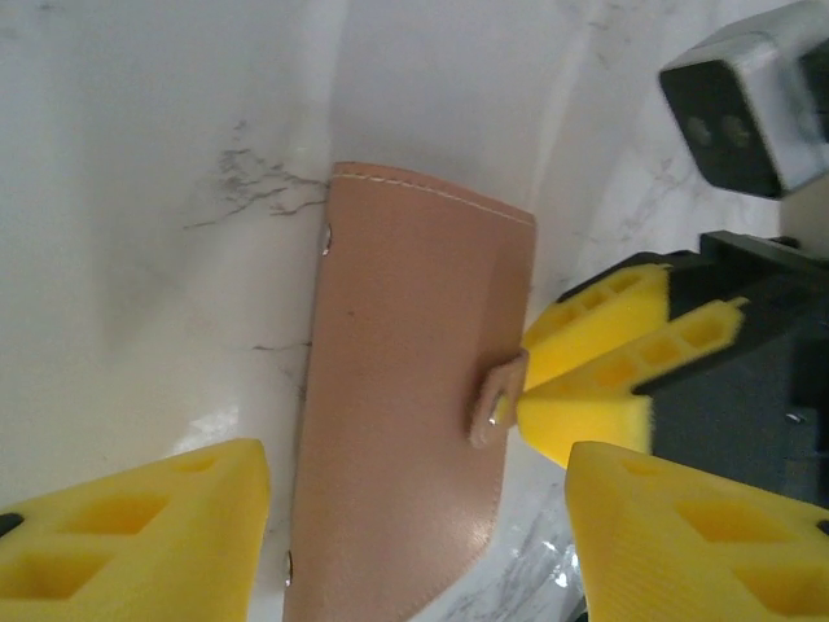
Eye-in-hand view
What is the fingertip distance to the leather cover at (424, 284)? 3.7 centimeters
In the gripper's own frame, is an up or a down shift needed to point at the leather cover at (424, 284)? up
